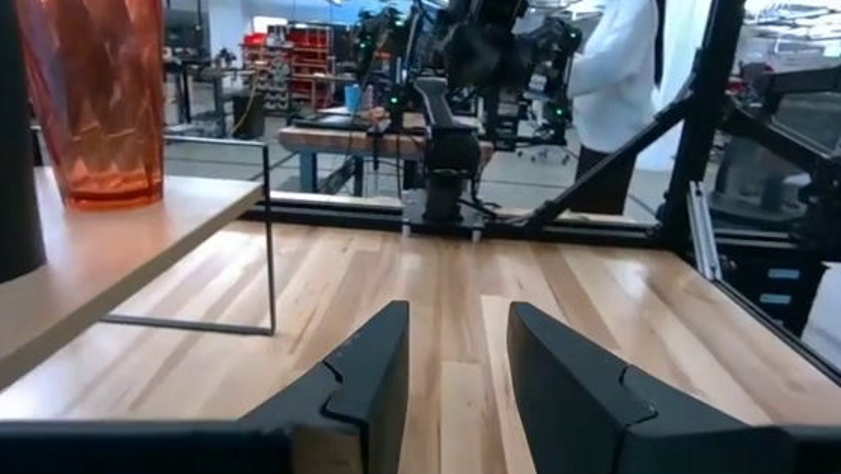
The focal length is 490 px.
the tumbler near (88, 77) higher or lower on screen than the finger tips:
higher
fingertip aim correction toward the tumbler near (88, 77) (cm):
left by 22, up by 5
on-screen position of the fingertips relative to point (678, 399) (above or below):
above
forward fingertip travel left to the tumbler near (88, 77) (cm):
22
